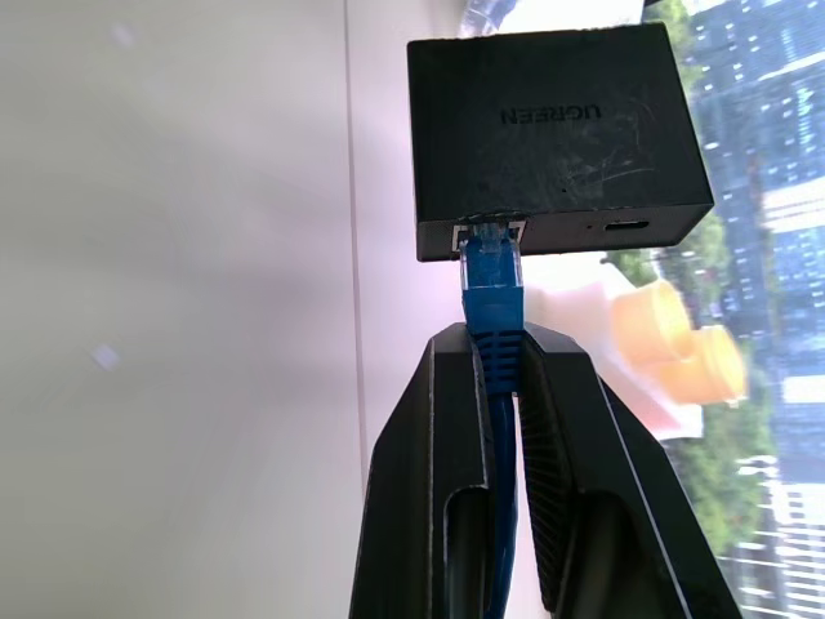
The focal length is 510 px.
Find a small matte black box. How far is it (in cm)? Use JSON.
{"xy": [560, 134], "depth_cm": 9.7}
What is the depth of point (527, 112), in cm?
9.8
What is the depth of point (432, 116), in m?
0.098
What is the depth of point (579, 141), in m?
0.096
